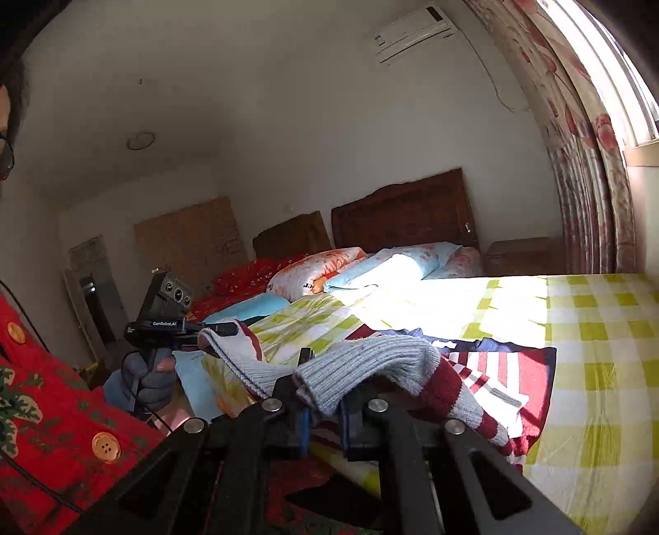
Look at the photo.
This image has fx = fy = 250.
distant one of the spot at x=347, y=313, the spot at x=118, y=256: The spot at x=118, y=256.
the spot at x=356, y=161 camera depth: 223 centimetres.
distance camera to the spot at x=262, y=148: 313 centimetres.
the spot at x=143, y=163 vs the spot at x=490, y=393 farther: The spot at x=143, y=163.
